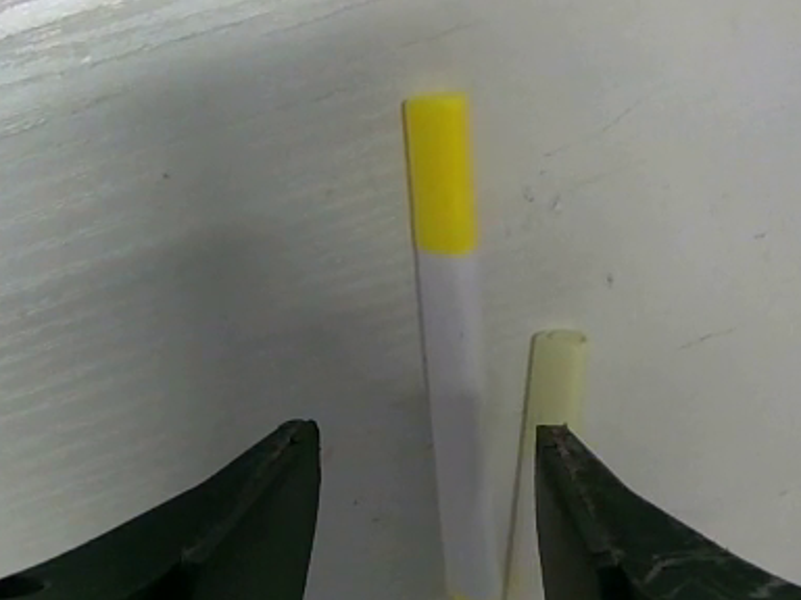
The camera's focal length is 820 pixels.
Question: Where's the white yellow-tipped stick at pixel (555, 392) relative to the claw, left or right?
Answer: Right.

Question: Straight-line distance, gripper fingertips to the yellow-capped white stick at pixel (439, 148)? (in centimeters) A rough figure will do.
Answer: 6cm.

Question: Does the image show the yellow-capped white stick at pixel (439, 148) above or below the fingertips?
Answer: Above.

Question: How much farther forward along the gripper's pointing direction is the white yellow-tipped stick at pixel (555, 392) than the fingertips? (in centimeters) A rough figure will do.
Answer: 3cm.

